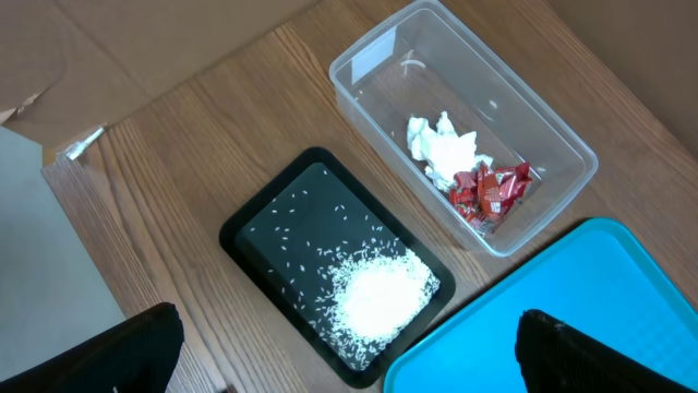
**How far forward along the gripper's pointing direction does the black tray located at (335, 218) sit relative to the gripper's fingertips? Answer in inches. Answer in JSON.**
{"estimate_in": 14.3}

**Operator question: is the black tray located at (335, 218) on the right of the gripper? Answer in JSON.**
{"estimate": false}

